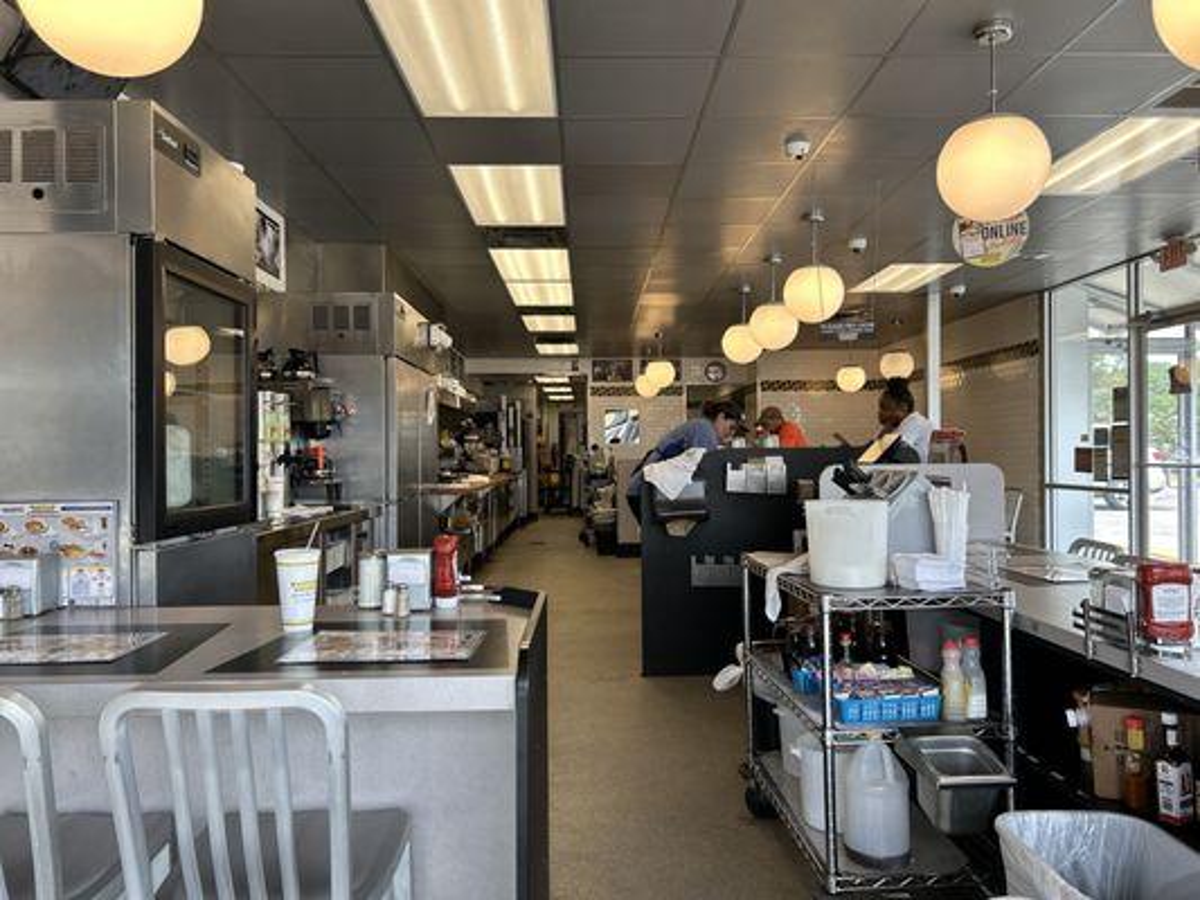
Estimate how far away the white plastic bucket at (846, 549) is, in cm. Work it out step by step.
Edges: (846, 498), (846, 589)
Real span ≈ 27.5 cm
Span in pixels = 589 − 498 = 91 px
Focal length ≈ 850 px
Depth = focal length × real span ÷ span in pixels = 850 × 27.5 ÷ 91 = 256.9 cm
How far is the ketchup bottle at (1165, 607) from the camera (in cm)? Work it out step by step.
Edges: (1165, 560), (1165, 645)
Real span ≈ 18.6 cm
Span in pixels = 645 − 560 = 85 px
Depth = focal length × real span ÷ span in pixels = 850 × 18.6 ÷ 85 = 186.0 cm
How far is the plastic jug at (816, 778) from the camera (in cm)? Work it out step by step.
Edges: (818, 740), (809, 828)
Real span ≈ 28.1 cm
Span in pixels = √((818 − 809)² + (828 − 740)²) = 88 px
Depth = focal length × real span ÷ span in pixels = 850 × 28.1 ÷ 88 = 271.4 cm
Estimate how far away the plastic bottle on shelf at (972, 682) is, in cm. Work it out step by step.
Edges: (969, 633), (979, 720)
Real span ≈ 26.0 cm
Span in pixels = √((979 − 969)² + (720 − 633)²) = 88 px
Depth = focal length × real span ÷ span in pixels = 850 × 26.0 ÷ 88 = 251.1 cm
